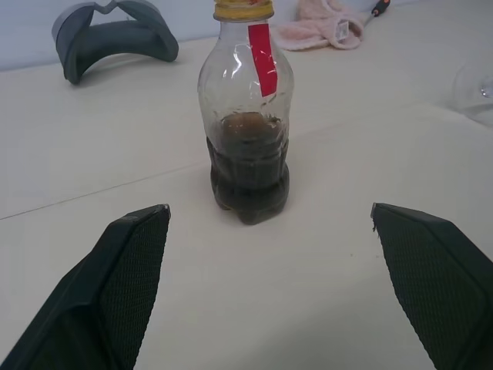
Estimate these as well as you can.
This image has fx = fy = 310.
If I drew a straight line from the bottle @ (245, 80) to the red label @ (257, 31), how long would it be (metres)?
0.027

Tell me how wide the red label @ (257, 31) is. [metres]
0.011

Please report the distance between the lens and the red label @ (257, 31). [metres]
0.169

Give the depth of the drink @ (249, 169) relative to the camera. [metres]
0.211

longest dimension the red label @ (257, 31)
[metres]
0.038

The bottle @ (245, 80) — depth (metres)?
0.180

